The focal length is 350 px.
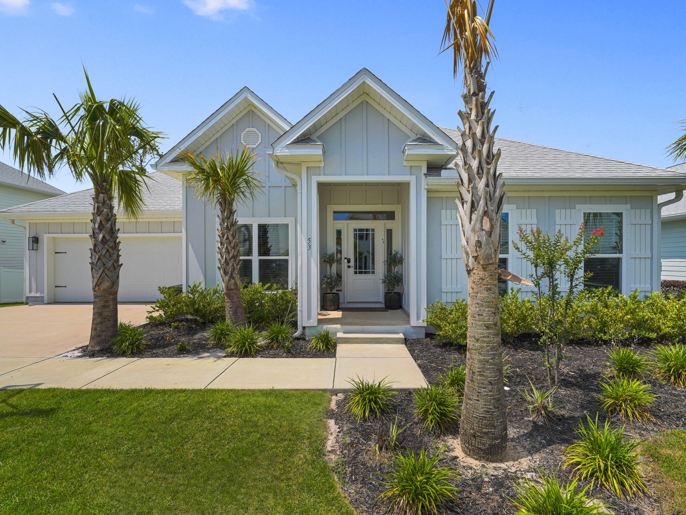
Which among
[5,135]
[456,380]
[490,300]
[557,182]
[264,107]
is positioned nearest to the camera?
[490,300]

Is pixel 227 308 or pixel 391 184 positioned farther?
pixel 391 184

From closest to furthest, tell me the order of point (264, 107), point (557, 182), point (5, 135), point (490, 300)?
point (490, 300)
point (5, 135)
point (557, 182)
point (264, 107)

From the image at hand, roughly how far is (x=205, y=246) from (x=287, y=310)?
295 cm

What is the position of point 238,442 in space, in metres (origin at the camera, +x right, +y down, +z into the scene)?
(-0.96, 1.70, 3.26)

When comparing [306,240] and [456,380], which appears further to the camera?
[306,240]

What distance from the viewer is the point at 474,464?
2.81 meters

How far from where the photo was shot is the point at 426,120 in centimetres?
619

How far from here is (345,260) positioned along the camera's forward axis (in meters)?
9.60

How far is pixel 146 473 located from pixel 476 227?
10.7 feet

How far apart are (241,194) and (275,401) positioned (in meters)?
5.68

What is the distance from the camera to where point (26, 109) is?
5530 mm

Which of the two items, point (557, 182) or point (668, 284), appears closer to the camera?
point (557, 182)

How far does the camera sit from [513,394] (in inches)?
162

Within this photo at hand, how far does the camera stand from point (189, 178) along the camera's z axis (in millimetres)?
6741

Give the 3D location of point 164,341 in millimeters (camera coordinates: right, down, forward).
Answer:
(-3445, 1609, 6842)

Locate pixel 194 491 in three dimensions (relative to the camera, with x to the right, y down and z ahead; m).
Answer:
(-1.11, 1.74, 2.64)

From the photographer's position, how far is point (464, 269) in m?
7.29

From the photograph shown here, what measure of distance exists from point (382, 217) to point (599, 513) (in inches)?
309

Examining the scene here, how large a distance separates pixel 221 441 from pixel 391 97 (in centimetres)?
569

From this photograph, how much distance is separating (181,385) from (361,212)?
20.6ft

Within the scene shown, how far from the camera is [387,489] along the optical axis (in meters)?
2.57

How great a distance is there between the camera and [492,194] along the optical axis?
108 inches
